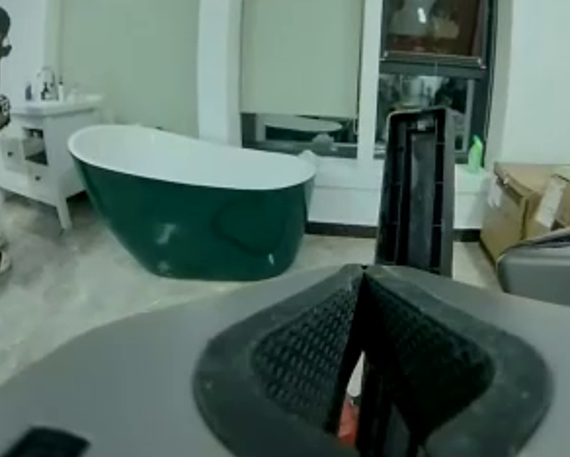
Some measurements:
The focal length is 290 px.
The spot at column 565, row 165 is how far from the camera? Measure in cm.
About 122.4 cm.
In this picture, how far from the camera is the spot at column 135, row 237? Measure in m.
About 1.403 m.
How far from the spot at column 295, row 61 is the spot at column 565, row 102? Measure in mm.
About 1659 mm.
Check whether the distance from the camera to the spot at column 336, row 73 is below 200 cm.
Yes.
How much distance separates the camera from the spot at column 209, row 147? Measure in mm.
About 1695 mm.
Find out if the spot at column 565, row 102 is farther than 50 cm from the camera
Yes.
